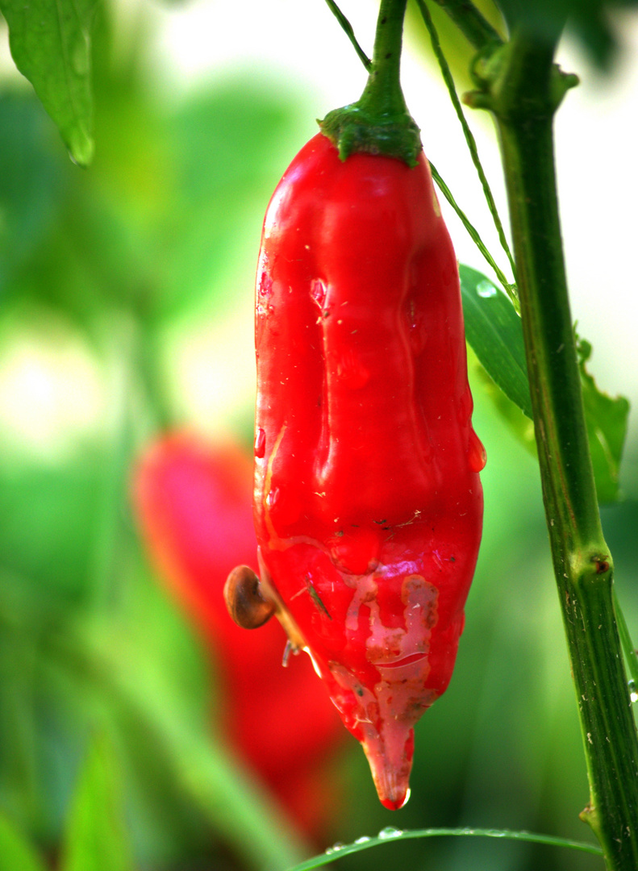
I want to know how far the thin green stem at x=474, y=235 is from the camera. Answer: 0.181 meters
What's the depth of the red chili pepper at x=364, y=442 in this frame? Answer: 0.176 meters
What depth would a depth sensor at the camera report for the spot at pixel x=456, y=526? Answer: 0.179 meters
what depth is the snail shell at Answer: 0.184 meters
